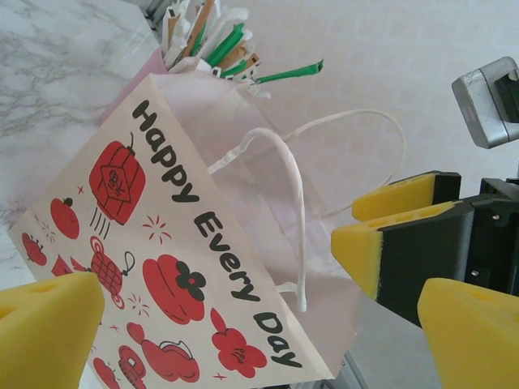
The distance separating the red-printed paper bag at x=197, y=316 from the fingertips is 15 centimeters.
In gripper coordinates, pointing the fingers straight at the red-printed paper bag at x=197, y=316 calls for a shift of 5 centimeters left and 11 centimeters down.
